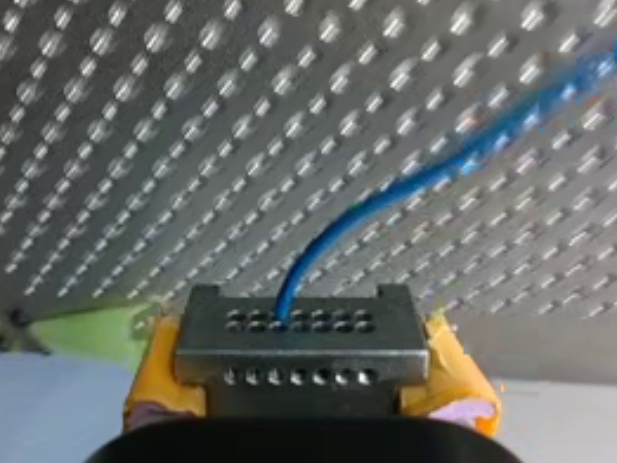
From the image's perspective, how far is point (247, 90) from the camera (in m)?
0.25

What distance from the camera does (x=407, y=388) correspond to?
0.412 feet

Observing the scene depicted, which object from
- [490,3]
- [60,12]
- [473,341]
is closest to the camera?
[490,3]

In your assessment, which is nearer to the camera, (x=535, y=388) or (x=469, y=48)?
(x=469, y=48)

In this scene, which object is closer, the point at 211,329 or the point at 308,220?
the point at 211,329

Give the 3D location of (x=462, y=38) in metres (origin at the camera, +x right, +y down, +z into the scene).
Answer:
(0.047, -0.059, 0.222)

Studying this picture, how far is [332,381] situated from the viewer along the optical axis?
125mm

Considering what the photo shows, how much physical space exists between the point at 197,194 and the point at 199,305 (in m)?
0.17

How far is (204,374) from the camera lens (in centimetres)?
12.4

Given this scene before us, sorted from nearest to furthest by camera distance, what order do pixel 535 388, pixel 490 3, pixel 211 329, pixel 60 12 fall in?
pixel 211 329 < pixel 490 3 < pixel 60 12 < pixel 535 388

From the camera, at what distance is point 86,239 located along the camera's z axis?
33.7 cm

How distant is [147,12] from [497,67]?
4.49 inches

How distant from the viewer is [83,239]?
33.7cm

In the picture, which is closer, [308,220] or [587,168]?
[587,168]

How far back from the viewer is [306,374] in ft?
0.41

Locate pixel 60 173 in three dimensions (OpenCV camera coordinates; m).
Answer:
(-0.106, -0.025, 0.302)

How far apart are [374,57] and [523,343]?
6.99 inches

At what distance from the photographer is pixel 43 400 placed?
0.52 metres

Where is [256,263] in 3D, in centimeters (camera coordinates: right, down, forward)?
(-2.4, 1.5, 33.0)

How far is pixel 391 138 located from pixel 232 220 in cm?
8.6

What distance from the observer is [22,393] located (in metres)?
0.51

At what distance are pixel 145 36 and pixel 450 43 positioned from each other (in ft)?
0.33

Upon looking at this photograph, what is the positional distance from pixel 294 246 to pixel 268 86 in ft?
0.29
